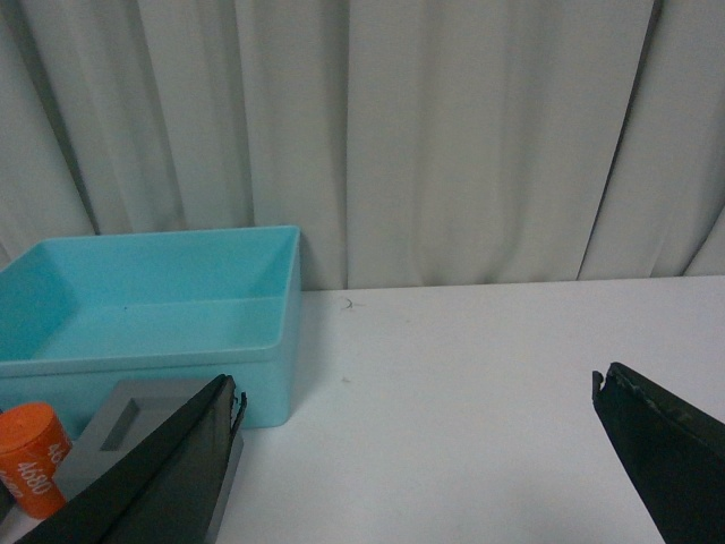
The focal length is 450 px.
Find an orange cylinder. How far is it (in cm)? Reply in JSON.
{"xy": [34, 439], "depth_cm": 31.5}
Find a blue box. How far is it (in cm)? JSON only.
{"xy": [102, 311], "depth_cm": 58.4}
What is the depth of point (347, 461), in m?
0.39
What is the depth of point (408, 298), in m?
0.60
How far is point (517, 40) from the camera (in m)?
0.46
